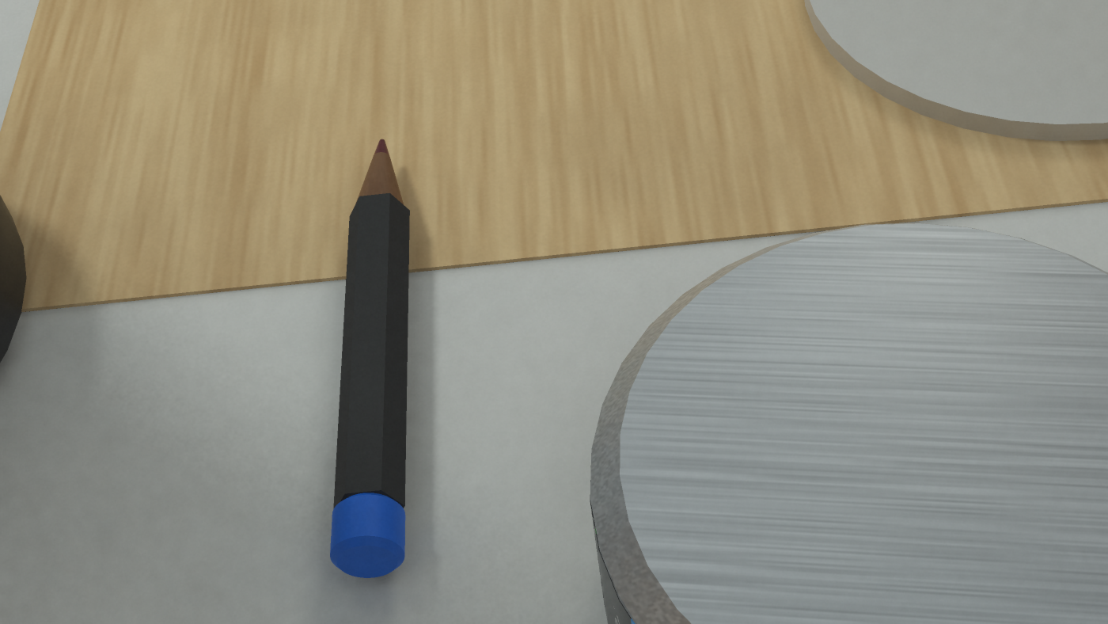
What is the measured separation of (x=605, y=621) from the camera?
0.684ft

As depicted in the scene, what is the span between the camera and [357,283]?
0.241m

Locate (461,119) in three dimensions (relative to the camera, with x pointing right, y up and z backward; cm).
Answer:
(-1.8, 3.7, -28.1)

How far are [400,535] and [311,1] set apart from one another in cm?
14.2

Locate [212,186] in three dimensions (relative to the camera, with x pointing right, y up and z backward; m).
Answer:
(-0.064, 0.024, -0.275)

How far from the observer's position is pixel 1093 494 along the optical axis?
6.85 inches

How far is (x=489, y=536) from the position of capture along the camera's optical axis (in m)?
0.220

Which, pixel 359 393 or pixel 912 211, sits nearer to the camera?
pixel 359 393

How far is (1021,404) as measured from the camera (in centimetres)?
18.4

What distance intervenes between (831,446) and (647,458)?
0.075 feet

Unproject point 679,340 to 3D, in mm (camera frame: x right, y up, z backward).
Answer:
(17, -4, -196)

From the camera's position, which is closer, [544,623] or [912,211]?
[544,623]

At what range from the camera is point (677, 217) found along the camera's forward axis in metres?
0.258

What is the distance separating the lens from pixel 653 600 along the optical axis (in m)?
0.172

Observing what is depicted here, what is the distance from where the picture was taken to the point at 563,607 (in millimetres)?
211

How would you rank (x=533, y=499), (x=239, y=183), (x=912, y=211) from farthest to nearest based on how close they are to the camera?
(x=239, y=183), (x=912, y=211), (x=533, y=499)

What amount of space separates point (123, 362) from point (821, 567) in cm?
13.3

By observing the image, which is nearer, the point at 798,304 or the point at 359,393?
the point at 798,304

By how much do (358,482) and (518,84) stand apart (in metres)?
0.102

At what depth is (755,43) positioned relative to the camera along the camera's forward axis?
28.7 cm

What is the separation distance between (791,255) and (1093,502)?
5.3cm

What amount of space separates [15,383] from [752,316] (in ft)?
0.425

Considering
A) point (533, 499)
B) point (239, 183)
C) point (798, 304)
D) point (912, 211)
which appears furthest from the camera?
point (239, 183)
